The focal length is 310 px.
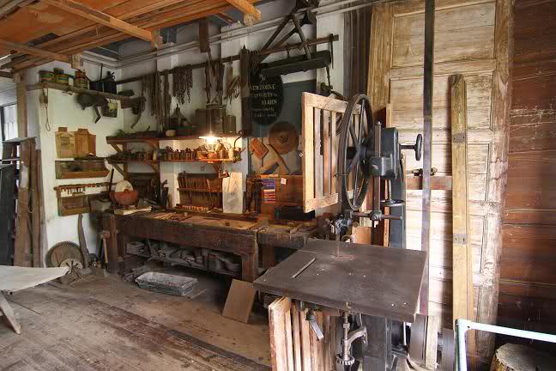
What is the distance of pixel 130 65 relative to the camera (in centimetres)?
460

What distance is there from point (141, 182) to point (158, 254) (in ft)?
4.45

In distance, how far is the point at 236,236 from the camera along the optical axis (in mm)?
3098

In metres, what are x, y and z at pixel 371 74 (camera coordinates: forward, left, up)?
(2.61, -0.79, 0.93)

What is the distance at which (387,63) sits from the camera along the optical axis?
257 centimetres

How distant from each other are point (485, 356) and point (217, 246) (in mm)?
2454

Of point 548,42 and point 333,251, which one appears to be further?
point 548,42

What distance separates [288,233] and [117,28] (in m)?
2.09

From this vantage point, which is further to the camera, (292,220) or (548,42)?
(292,220)

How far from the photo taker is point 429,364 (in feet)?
5.67

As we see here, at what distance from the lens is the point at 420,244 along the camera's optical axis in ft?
8.56

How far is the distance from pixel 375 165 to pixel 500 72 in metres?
1.64

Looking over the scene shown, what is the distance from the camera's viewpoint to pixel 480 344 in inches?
93.2

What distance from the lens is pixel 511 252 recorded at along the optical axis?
93.4 inches

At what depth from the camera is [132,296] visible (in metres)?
3.45

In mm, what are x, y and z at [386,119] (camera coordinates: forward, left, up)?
(2467, -862, 521)

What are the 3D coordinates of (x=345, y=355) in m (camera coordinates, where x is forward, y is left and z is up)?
(1.34, -0.29, -0.73)

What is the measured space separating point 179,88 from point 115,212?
181 centimetres

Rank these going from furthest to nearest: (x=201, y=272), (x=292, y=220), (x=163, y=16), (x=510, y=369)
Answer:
1. (x=201, y=272)
2. (x=292, y=220)
3. (x=163, y=16)
4. (x=510, y=369)

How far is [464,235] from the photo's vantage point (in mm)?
2357

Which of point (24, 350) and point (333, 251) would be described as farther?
point (24, 350)

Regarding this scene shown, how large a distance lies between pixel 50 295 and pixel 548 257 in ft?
15.6

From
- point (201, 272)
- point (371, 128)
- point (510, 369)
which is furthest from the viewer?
point (201, 272)
